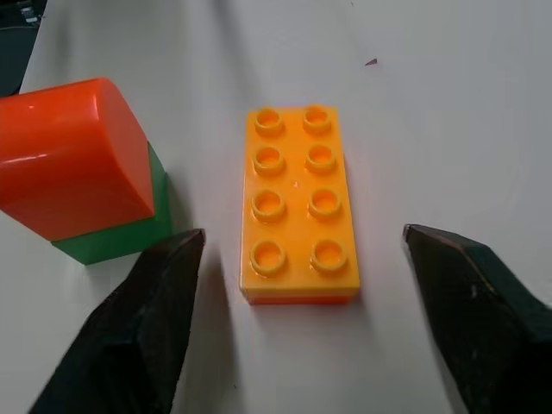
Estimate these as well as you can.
**How far off is the orange eight-stud brick at (298,202) from whoever took this picture? I need it in mm. Leave out the unit.**
97

**What's the camera depth reading for the red-and-green block at (82,167)? I need it in mm. Leave out the unit.**
79

**Checking: how far is point (341,60) from my camera right now? I need it in mm. Leave out the unit.**
162

**Compute the depth of point (312,246) in camera coordinates. I need it in mm. Leave out the unit.**
88

